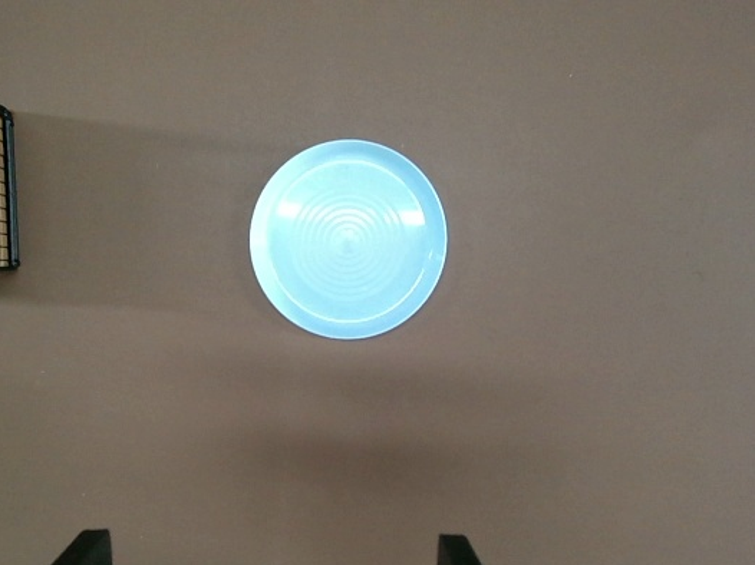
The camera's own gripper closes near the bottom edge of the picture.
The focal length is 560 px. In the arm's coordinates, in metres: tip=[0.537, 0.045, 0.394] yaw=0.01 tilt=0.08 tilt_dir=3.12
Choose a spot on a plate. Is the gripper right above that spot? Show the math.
Plate: pixel (349, 225)
Where the gripper would land: (334, 360)
Error right in the picture: about 0.015 m
Error up in the picture: about 0.132 m
Picture right, in the arm's axes = (cos(yaw), sin(yaw)) = (cos(0.01), sin(0.01)) = (1.000, 0.010)
Picture up, in the arm's axes = (-sin(yaw), cos(yaw)) = (-0.010, 1.000)
Move = error right * picture right + error up * picture up = 0.015 * (1.000, 0.010) + 0.132 * (-0.010, 1.000) = (0.014, 0.132) m
Target = tip + move = (0.537, 0.045) + (0.014, 0.132) = (0.551, 0.177) m
Length of the move = sqrt(0.014^2 + 0.132^2) = 0.133 m
Lined up (within 0.02 m)? 0.133 >= 0.02, so no
